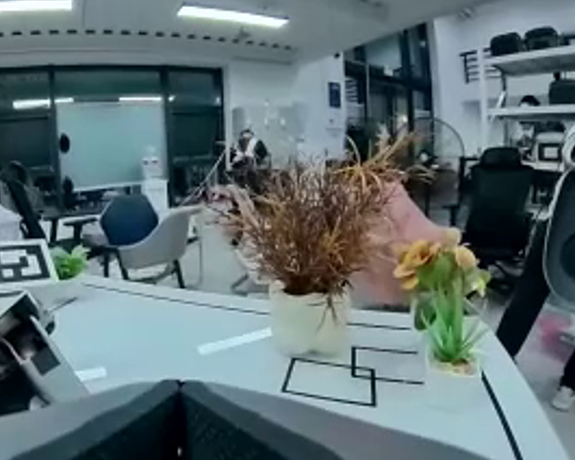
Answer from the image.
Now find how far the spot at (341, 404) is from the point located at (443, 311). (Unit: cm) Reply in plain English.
The point located at (443, 311) and the spot at (341, 404) sit about 13.5 centimetres from each other.

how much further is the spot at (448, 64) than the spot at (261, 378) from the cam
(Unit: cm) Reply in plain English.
Taking the spot at (261, 378) as the reference, the spot at (448, 64) is farther away by 592.5 centimetres.

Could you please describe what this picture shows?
The picture shows an indoor workspace with plants on a white table marked with black lines, and chairs and shelving in the background.

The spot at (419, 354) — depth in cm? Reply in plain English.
Relative to the camera, the spot at (419, 354) sits at a depth of 39.8 centimetres.

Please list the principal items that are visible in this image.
Visible items include plants, a white table, several chairs, shelving, ceiling lights and a standing fan.

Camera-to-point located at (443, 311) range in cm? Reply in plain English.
Relative to the camera, the point located at (443, 311) sits at a depth of 33.1 centimetres.

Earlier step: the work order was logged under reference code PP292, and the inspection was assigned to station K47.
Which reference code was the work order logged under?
The work order was logged under reference code PP292.

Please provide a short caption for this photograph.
Potted plants on an office table

